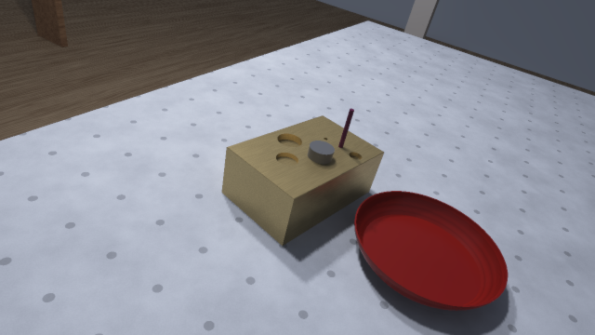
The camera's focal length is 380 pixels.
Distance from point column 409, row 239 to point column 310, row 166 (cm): 13
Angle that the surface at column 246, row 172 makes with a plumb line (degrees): 0
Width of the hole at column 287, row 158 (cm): 2
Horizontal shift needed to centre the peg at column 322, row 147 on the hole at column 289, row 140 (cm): 4
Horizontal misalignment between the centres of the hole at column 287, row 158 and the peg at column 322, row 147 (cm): 4
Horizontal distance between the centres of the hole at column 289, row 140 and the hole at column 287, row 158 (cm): 4
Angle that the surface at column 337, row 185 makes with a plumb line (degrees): 0
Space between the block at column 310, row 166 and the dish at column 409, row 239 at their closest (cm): 2
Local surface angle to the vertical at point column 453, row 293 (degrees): 90
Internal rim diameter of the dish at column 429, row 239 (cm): 14
